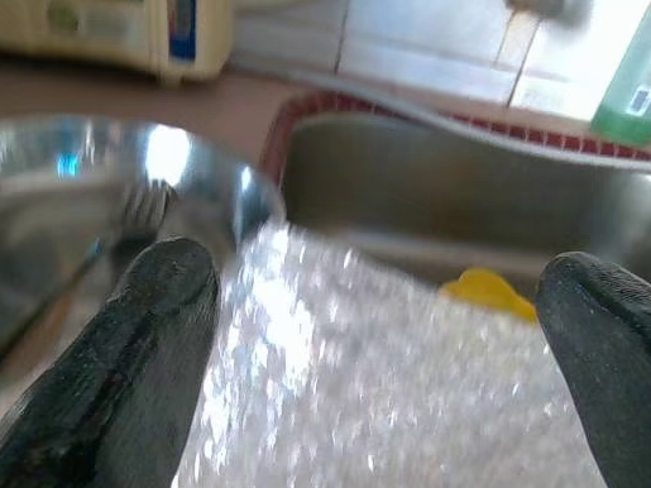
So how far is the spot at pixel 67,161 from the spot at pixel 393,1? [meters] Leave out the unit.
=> 0.372
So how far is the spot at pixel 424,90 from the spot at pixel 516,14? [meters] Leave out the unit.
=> 0.116
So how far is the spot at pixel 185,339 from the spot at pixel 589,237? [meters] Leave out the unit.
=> 0.536
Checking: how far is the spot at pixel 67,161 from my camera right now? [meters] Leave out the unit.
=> 0.244
